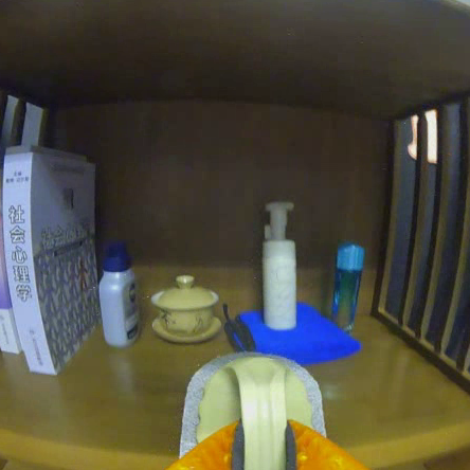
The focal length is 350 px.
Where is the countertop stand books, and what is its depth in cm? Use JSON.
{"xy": [41, 254], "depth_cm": 28.3}
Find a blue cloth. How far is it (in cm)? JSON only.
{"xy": [306, 337], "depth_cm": 39.9}
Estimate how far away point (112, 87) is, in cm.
35.1
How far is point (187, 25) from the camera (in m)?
0.204
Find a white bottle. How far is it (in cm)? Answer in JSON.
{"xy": [119, 299], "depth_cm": 36.1}
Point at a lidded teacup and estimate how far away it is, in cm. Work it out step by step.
Position in the image: (185, 309)
Edge pixels: (154, 313), (218, 305)
Size in the image = √((218 - 154)² + (313 - 305)²) = 64 px
True size ≈ 7.5 cm
Depth = focal length · true size / size in the image = 350 · 7.5 / 64 = 41.0 cm
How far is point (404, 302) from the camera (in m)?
0.448
